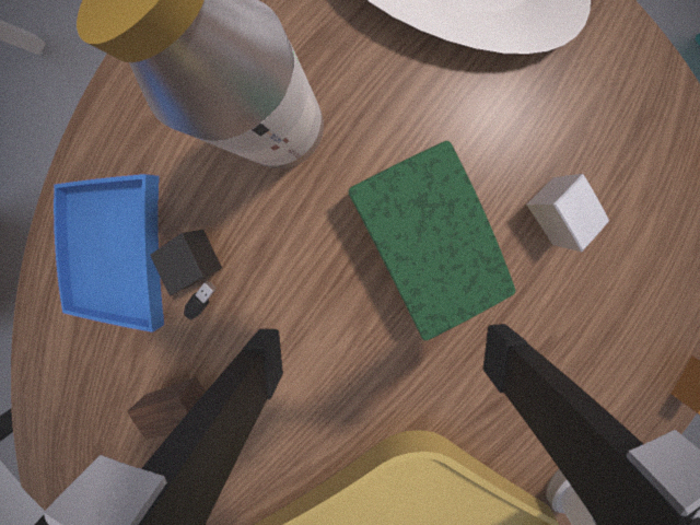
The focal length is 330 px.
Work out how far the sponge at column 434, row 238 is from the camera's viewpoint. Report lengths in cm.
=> Its depth is about 16.5 centimetres.
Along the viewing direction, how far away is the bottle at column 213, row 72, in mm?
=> It's roughly 70 millimetres from the lens.
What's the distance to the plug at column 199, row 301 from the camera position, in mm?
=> Close to 198 millimetres.
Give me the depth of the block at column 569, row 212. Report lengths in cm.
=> I'd estimate 15.5 centimetres.
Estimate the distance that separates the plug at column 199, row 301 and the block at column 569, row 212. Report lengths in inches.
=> Around 9.2 inches, point to point.
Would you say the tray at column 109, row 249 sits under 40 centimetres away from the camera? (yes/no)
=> Yes
